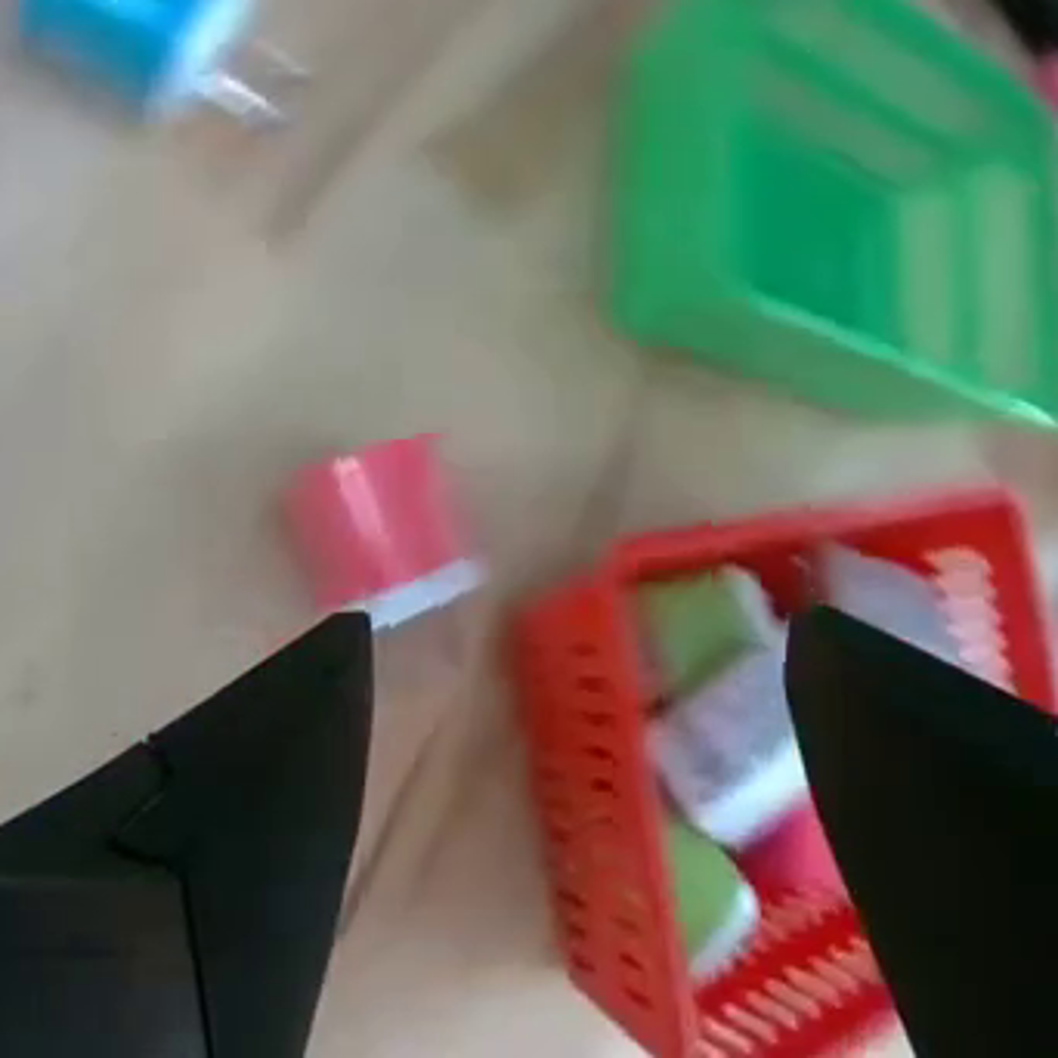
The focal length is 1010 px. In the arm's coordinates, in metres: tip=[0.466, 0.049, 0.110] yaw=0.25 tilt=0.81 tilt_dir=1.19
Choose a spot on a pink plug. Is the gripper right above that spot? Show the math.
Pink plug: pixel (375, 524)
Spot straight below the gripper: (258, 716)
Gap right in the image ≈ 0.011 m
Gap up in the image ≈ 0.036 m
Image right, in the arm's axes = (cos(yaw), sin(yaw)) = (cos(0.25), sin(0.25)) = (0.969, 0.247)
Image up, in the arm's axes = (-sin(yaw), cos(yaw)) = (-0.247, 0.969)
Move = gap right × image right + gap up × image up = 0.011 × (0.969, 0.247) + 0.036 × (-0.247, 0.969) = (0.002, 0.038) m
New position = tip + move = (0.466, 0.049) + (0.002, 0.038) = (0.468, 0.087) m
Distance to move = √(0.002² + 0.038²) = 0.038 m
Lined up (within 0.02 m)? 0.038 ≥ 0.02, so no
